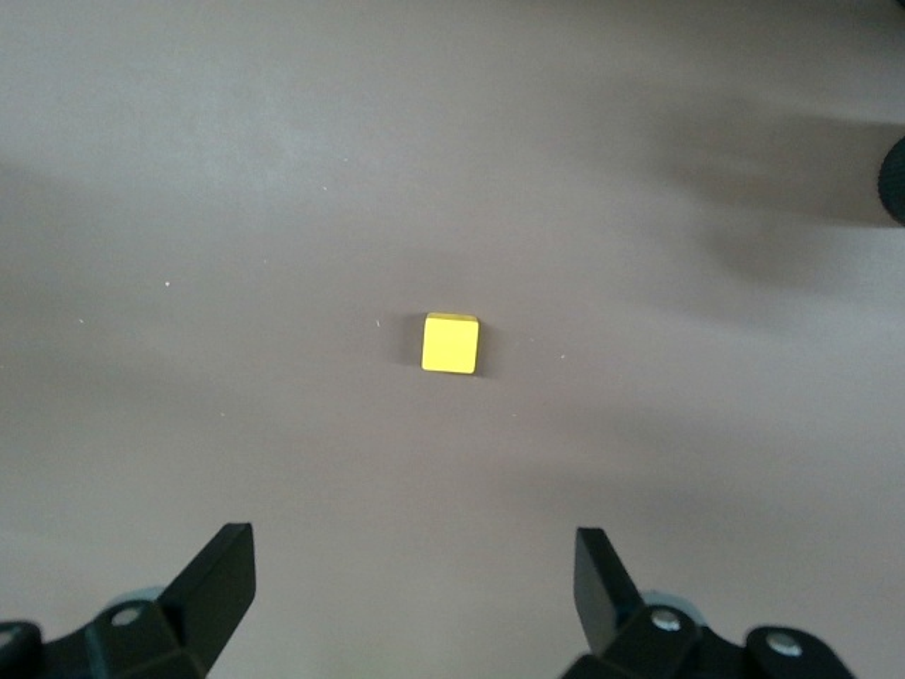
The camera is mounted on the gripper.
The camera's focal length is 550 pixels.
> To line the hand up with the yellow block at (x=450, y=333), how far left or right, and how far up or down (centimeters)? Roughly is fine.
Go 1 centimeter right and 3 centimeters up.
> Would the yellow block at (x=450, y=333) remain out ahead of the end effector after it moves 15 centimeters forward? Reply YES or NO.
YES
